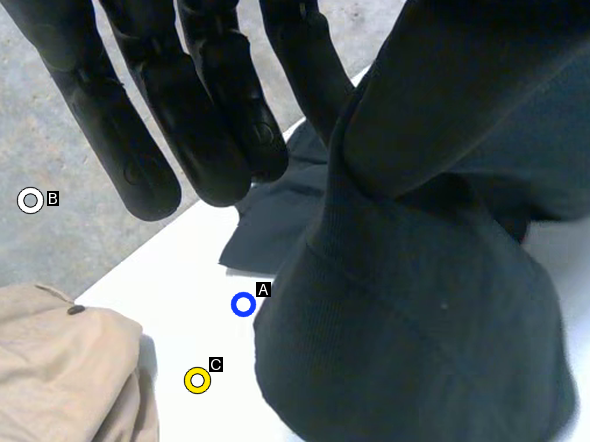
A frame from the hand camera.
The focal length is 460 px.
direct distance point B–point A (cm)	39.5
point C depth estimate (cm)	35.5
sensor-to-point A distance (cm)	40.3
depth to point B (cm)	61.1
